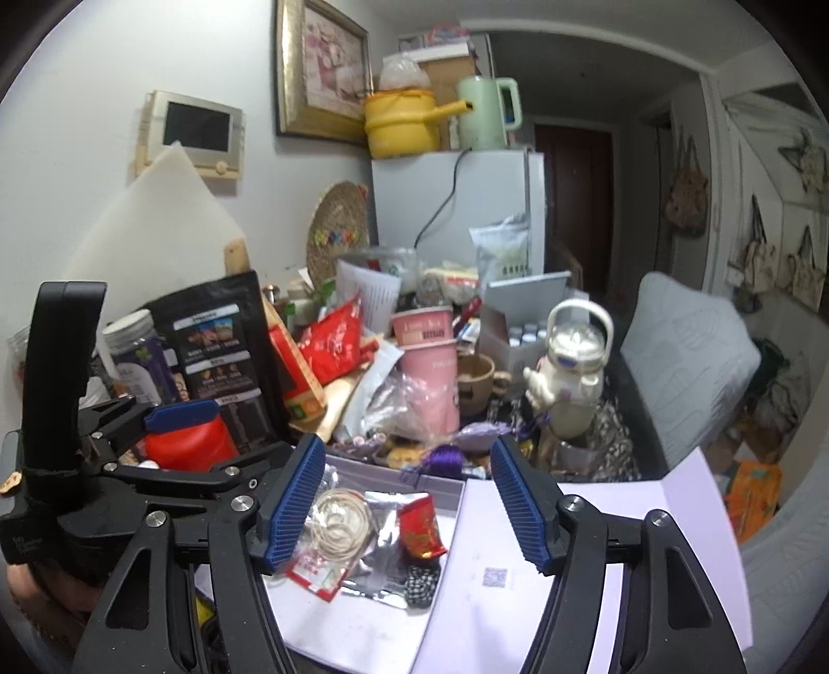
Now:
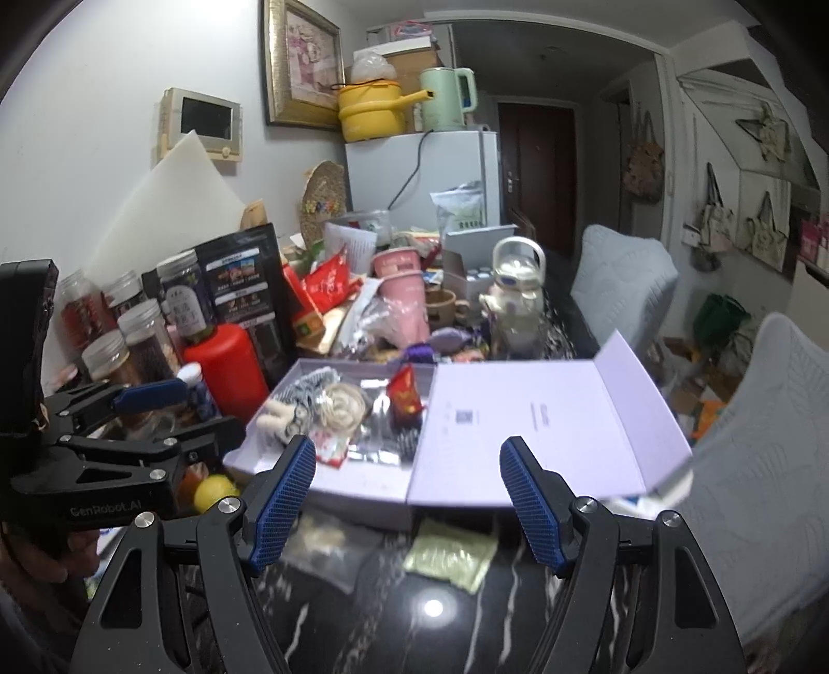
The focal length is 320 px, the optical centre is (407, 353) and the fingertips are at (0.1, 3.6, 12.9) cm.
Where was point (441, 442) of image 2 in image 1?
[461, 613]
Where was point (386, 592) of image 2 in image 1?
out of view
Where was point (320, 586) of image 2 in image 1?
out of view
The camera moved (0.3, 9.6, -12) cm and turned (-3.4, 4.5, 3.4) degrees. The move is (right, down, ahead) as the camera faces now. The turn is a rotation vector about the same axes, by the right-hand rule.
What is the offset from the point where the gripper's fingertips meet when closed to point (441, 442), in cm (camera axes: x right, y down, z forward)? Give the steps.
Same point in image 1: (461, 613)
Lens distortion: too large to triangulate
Estimated depth ≈ 31.9 cm
Right of the camera ≈ 3.4 cm
Down from the camera ≈ 9.2 cm
Offset = (right, down, depth) − fingertips = (3.4, 9.2, 31.9) − (0.1, 3.6, 12.9) = (3.3, 5.6, 19.0) cm
Between the fingers? no
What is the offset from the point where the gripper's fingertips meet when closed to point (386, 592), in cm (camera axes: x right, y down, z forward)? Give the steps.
Same point in image 1: out of view, so can't triangulate
Estimated depth ≈ 23.7 cm
Right of the camera ≈ -2.0 cm
Down from the camera ≈ 22.3 cm
Offset = (right, down, depth) − fingertips = (-2.0, 22.3, 23.7) − (0.1, 3.6, 12.9) = (-2.1, 18.7, 10.8) cm
Between the fingers? no
